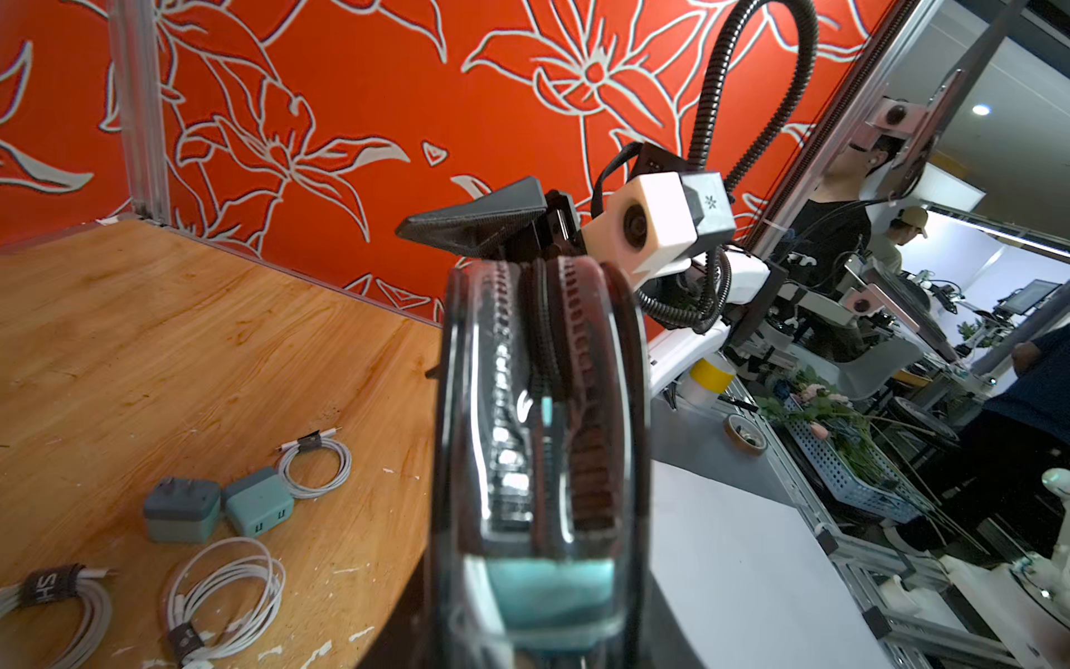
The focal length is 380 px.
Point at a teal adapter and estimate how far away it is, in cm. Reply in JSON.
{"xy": [259, 509], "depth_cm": 32.9}
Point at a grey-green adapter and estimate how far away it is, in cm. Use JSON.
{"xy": [181, 509], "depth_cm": 29.3}
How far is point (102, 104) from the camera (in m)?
0.550
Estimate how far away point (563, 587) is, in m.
0.057
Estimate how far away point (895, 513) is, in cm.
98.7
